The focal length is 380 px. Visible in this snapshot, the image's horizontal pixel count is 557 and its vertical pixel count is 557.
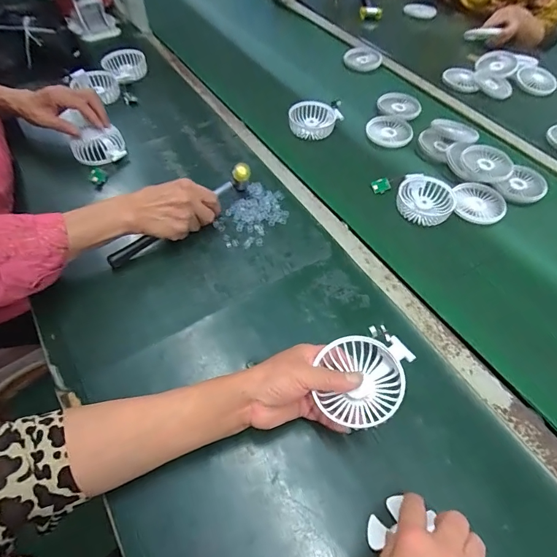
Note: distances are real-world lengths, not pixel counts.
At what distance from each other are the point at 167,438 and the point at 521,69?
1009 millimetres

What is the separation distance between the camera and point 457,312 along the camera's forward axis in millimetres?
661

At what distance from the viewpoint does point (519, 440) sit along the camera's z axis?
41.6 cm

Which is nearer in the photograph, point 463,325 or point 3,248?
point 3,248

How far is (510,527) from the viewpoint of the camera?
37.1cm

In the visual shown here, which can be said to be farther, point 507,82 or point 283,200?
point 507,82

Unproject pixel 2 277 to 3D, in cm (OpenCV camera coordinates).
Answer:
(-31.4, -0.1, 43.2)

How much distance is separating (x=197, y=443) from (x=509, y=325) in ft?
1.730

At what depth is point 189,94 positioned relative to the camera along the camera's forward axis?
2.581 ft

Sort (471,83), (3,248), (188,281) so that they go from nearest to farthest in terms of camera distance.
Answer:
1. (3,248)
2. (188,281)
3. (471,83)

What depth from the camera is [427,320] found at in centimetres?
50.3

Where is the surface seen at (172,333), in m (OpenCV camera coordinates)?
(-0.137, 0.071, 0.493)

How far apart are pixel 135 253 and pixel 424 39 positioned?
3.520 feet

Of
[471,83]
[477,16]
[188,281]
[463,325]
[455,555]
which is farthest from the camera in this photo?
[477,16]

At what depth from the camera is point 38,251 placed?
444 mm

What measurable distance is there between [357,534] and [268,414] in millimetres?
141

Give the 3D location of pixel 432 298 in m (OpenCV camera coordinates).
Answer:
(0.277, 0.036, 0.684)

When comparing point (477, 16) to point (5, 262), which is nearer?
point (5, 262)

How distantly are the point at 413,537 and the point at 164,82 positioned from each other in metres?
0.861

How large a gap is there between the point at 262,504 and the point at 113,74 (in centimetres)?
79.7

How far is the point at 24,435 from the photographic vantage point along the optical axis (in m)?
0.346

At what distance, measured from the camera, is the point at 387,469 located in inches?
15.67

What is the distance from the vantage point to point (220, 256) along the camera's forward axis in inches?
21.78
